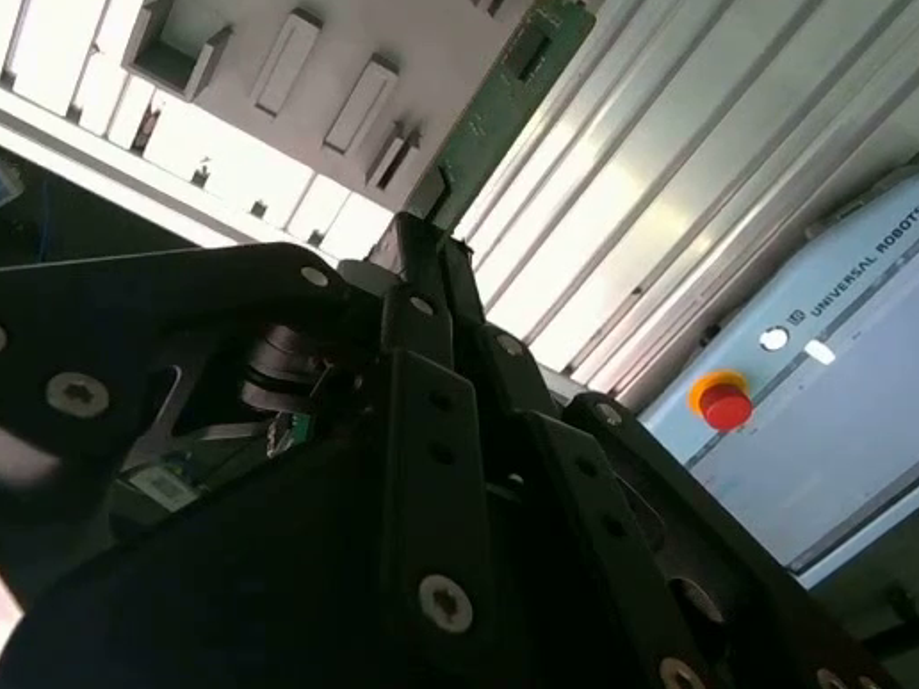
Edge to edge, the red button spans 2.8 centimeters.
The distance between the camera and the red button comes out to 43.1 centimeters.
